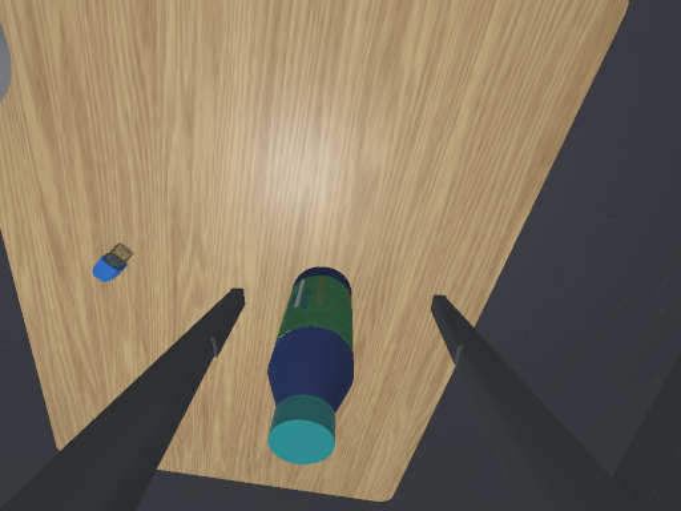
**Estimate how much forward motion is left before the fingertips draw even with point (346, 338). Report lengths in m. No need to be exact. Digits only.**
0.04

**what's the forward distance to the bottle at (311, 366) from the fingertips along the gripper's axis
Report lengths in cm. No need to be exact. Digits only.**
1

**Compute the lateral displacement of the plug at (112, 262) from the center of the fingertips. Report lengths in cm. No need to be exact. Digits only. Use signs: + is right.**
-17

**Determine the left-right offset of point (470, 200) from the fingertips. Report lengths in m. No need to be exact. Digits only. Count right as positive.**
0.09

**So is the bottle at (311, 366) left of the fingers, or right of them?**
left

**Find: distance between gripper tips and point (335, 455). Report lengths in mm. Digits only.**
294

